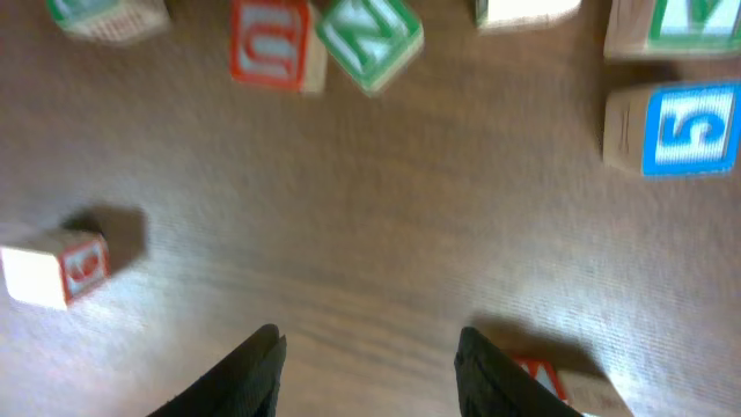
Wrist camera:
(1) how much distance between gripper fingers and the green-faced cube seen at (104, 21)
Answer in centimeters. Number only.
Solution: 16.4
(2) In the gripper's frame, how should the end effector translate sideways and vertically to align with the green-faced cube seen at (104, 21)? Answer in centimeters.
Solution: 10.8 to the left and 7.7 up
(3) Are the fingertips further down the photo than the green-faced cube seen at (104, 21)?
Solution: yes
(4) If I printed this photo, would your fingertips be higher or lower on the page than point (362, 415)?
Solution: higher
